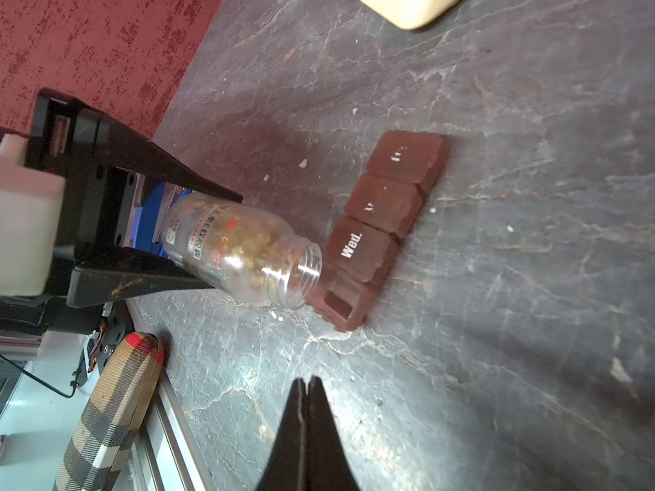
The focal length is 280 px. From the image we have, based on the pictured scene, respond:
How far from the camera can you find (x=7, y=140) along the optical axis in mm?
112

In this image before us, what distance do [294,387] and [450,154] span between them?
152mm

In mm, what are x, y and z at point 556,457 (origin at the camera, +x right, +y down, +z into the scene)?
(85, 74, 113)

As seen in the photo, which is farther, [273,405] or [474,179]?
[273,405]

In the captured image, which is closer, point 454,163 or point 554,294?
point 554,294

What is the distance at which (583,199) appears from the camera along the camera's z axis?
0.434 ft

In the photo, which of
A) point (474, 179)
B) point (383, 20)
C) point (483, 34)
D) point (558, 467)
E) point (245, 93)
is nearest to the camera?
point (558, 467)

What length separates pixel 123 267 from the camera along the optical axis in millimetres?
147

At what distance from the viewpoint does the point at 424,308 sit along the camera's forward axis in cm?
15.4

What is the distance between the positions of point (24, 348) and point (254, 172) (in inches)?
27.26

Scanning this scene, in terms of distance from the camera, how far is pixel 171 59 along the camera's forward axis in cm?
60.1

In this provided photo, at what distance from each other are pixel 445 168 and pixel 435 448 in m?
0.14

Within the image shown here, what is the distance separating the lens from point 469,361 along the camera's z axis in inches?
5.37

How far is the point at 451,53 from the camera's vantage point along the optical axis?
195mm

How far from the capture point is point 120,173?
6.65 inches

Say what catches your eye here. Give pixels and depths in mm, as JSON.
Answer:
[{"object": "containers", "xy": [378, 208], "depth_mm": 162}]

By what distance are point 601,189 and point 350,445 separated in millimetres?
164

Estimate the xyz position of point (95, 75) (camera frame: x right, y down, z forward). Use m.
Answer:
(-0.476, -0.327, 0.516)
